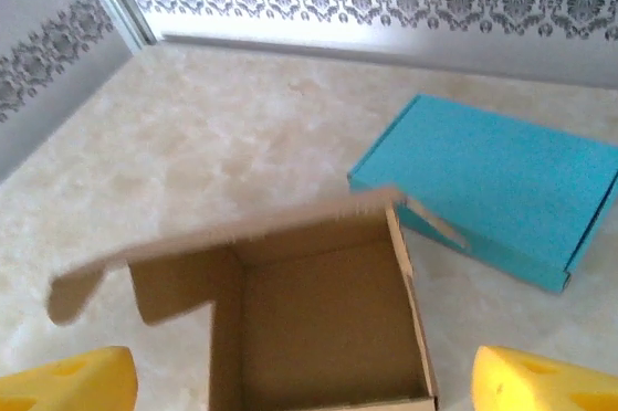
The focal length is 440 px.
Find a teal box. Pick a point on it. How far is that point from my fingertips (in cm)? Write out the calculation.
Where the fingertips would meet: at (304, 368), depth ≈ 9.3 cm
Teal box: at (526, 189), depth ≈ 35.0 cm
Ahead = object depth - fingertip depth = 35.0 - 9.3 = 25.7 cm
Right of the fingertips ≈ 18.1 cm
Down from the fingertips ≈ -4.8 cm
Straight-line distance = √(ahead² + right² + down²) = √(25.7² + 18.1² + (-4.8)²) = 31.8 cm
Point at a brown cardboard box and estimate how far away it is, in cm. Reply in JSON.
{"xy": [320, 348], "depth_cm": 34.9}
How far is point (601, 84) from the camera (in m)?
0.455
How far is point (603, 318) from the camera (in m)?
0.307
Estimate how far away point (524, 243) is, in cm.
32.4
